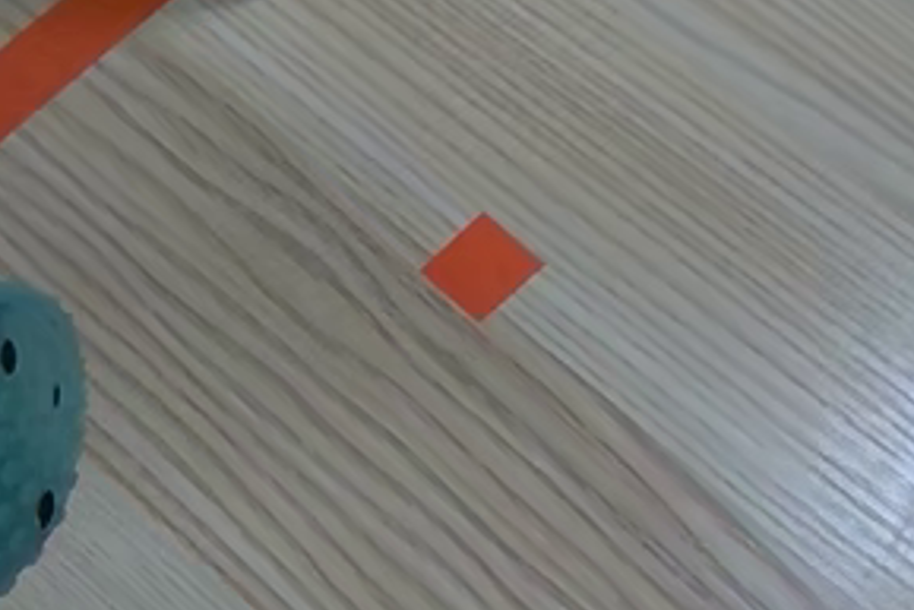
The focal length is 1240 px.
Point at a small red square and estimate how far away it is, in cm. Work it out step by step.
Position in the image: (479, 267)
Edges: (452, 298), (512, 238)
Size in pixels = sqrt((512 - 452)^2 + (298 - 238)^2) = 85 px
Real size: about 1.9 cm
Depth = focal length * real size / size in pixels = 1240 * 1.9 / 85 = 27.7 cm
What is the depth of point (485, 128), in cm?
29.4
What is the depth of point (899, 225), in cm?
28.8
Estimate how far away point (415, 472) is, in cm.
26.3
